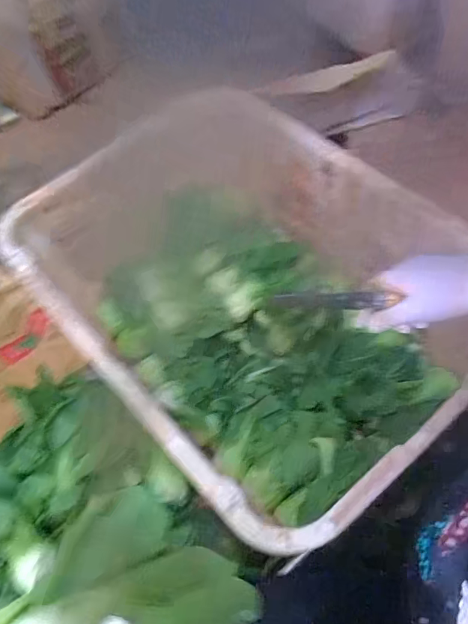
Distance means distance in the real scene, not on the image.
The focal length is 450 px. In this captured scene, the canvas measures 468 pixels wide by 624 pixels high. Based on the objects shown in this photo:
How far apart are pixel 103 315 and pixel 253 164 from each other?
1.284 ft

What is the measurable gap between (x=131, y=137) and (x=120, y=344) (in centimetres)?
35.6

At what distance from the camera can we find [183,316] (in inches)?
33.04

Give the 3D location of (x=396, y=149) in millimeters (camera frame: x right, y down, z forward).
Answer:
(390, -365, 1093)

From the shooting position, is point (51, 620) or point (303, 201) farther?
point (303, 201)

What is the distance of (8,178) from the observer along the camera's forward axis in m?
1.694

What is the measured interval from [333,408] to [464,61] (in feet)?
2.397

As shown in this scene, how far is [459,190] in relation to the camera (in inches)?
39.92

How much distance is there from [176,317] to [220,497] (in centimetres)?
44.1

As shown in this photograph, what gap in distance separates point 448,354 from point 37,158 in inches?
58.64

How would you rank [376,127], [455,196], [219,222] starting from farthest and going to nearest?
[376,127]
[455,196]
[219,222]

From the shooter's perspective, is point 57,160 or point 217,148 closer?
point 217,148

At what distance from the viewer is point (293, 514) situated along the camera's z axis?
633 millimetres

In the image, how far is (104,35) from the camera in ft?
5.264

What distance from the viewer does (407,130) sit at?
3.539 feet

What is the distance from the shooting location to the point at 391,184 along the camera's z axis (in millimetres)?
664

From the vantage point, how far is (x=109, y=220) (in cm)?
88.2

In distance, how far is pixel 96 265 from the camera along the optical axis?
2.923 feet

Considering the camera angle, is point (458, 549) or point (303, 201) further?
point (303, 201)

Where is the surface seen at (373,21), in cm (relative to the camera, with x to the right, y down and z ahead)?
(35.8, -69.6, 120.9)

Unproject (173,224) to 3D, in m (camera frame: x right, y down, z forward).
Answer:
(-0.106, -0.152, 0.914)

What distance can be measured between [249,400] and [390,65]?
75.2cm

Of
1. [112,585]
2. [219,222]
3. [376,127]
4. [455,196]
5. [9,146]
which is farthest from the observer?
[9,146]
